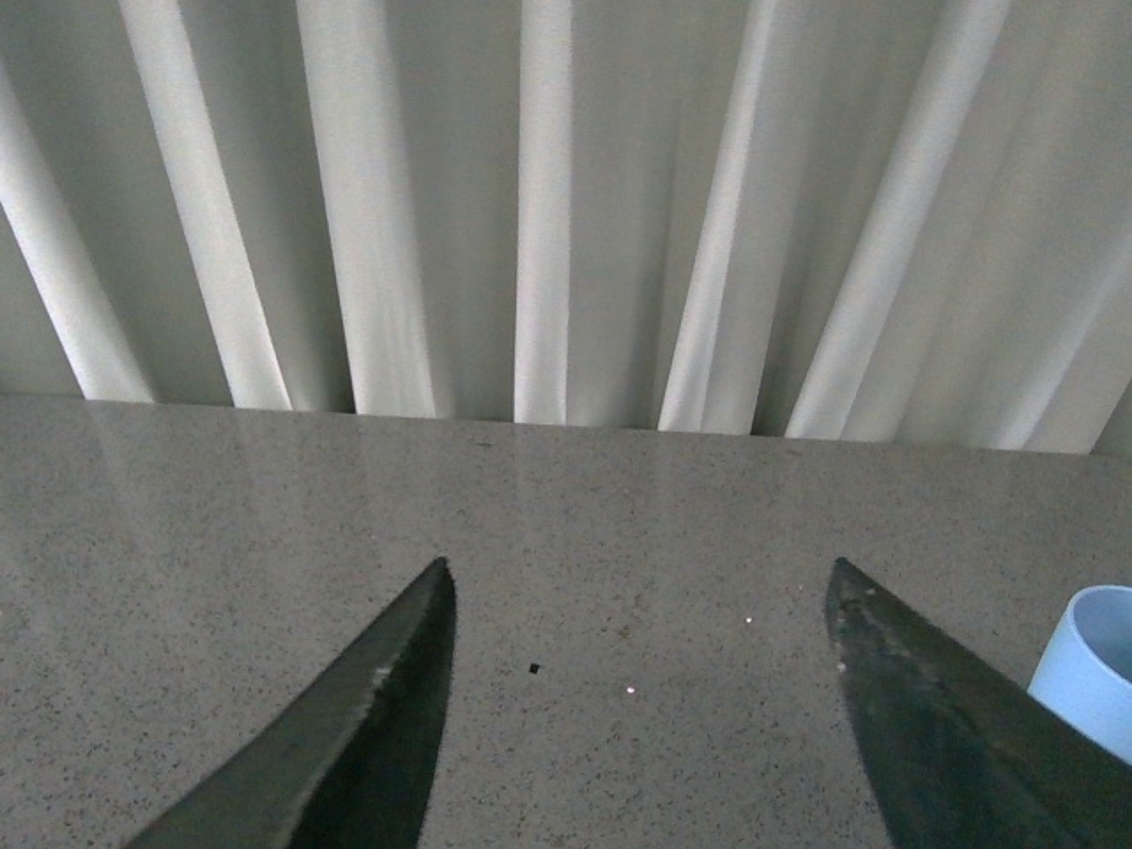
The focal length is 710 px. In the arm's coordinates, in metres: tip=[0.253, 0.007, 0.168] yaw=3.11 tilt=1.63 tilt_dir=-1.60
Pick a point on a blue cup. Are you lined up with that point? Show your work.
Blue cup: at (1083, 680)
Where the gripper would land if lowered vertically: below the image
Offset right in the image: about 0.229 m
Offset up in the image: about 0.150 m
Image right, in the arm's axes = (cos(yaw), sin(yaw)) = (cos(3.11), sin(3.11)) = (-1.000, 0.032)
Image up, in the arm's axes = (-sin(yaw), cos(yaw)) = (-0.032, -1.000)
Move = offset right * image right + offset up * image up = 0.229 * (-1.000, 0.032) + 0.150 * (-0.032, -1.000) = (-0.234, -0.143) m
Goal = tip + move = (0.253, 0.007) + (-0.234, -0.143) = (0.019, -0.136) m
Distance to move = sqrt((-0.234)^2 + (-0.143)^2) = 0.274 m
Lined up (within 0.02 m)? 0.274 >= 0.02, so no
